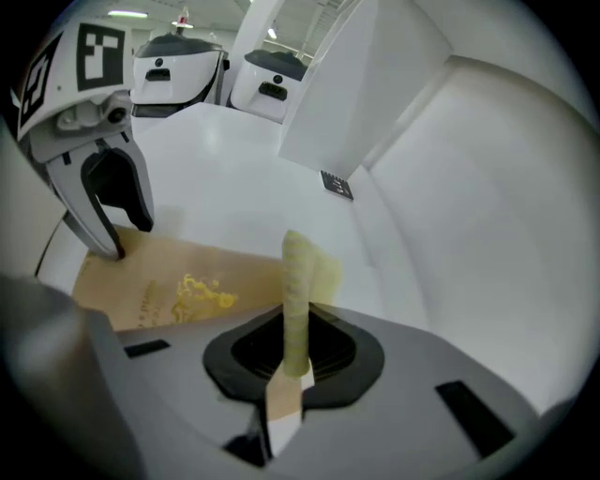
Query: Need depth of the surface at column 354, row 132 from the camera. In inches, please.
Result: 11.6 inches
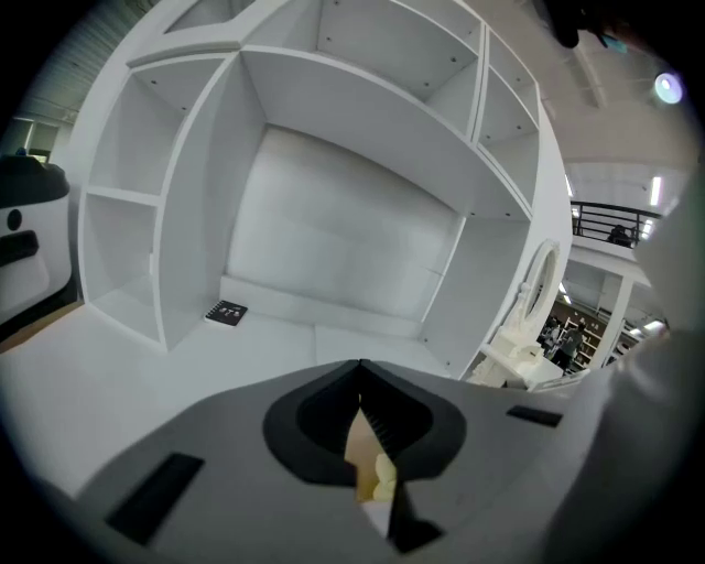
Query: Need depth of the surface at column 278, row 318 from the camera. In inches, please.
Result: 17.6 inches
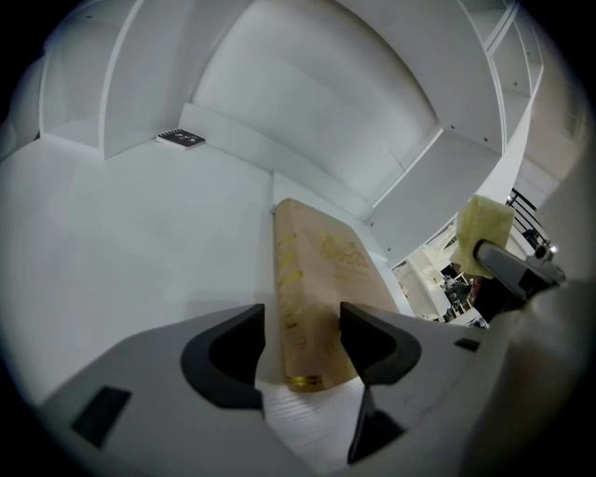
Query: Need depth of the surface at column 257, row 211 from the camera. In inches, please.
Result: 8.7 inches
